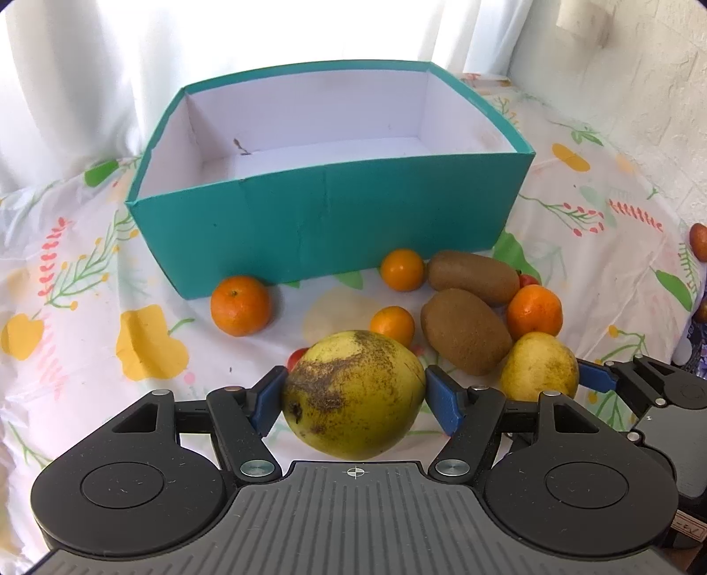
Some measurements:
Q1. I want to know how far the teal box at <327, 221> is from the spot at <409, 470>. I need it in meters.
A1. 0.177 m.

Q2. Identify whichever of the russet-blotched pear at <354, 385> and the teal box at <327, 221> lies farther from the camera.
A2. The teal box.

Q3. I'd like to know which is nearer the camera: the spot at <454, 171> or the spot at <312, 86>.
A3. The spot at <454, 171>.

Q4. What's the range from the camera to the spot at <104, 104>? I need it in meters.
A4. 0.291 m.

Q5. What distance separates the spot at <416, 71> from the camera? I need it in meters.
A5. 0.317 m.

Q6. How far away from the viewer does the spot at <345, 409> sit? I need it in meters.
A6. 0.111 m.

Q7. How far away does the spot at <409, 470> sit from the point where this was shot? I need it in meters.
A7. 0.060 m.

Q8. Using depth, how far is the russet-blotched pear at <354, 385> from the spot at <104, 104>? I need it in meters.
A8. 0.471 m.

